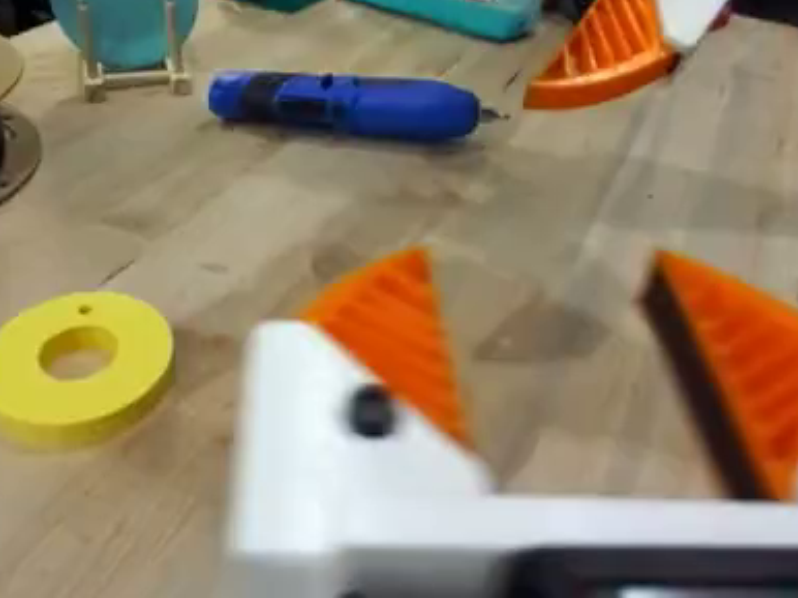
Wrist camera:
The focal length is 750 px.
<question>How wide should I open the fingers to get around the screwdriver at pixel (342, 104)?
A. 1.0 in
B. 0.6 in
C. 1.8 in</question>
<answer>C. 1.8 in</answer>
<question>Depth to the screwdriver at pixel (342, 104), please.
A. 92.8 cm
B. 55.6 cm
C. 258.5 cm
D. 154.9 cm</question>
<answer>B. 55.6 cm</answer>
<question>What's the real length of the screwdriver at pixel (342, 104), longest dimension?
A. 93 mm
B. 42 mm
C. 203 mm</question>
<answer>C. 203 mm</answer>
